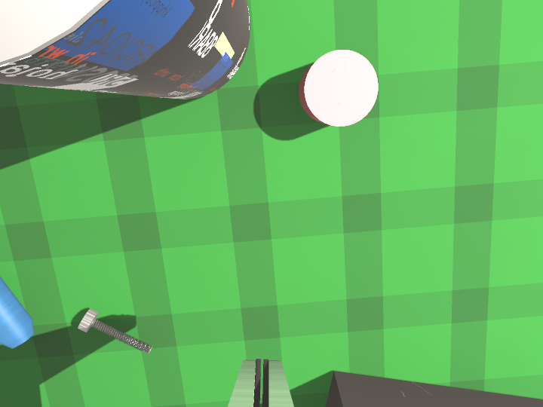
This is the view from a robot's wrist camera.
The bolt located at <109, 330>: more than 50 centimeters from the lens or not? nope
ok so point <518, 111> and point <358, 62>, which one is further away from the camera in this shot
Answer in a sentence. Between point <518, 111> and point <358, 62>, the more distant from the lens is point <518, 111>.
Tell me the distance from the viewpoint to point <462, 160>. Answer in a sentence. The camera is separated from point <462, 160> by 17.2 centimeters.
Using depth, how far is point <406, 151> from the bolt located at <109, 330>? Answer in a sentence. The distance of point <406, 151> from the bolt located at <109, 330> is about 15.2 centimeters.
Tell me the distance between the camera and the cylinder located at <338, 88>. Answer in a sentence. The camera is separated from the cylinder located at <338, 88> by 14.1 centimeters.
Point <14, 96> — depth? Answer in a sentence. The estimated depth of point <14, 96> from the camera is 16.3 centimeters.
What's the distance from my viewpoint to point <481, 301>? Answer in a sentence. The depth of point <481, 301> is 18.7 centimeters.
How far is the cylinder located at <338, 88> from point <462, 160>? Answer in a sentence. The distance of the cylinder located at <338, 88> from point <462, 160> is about 6.9 centimeters.
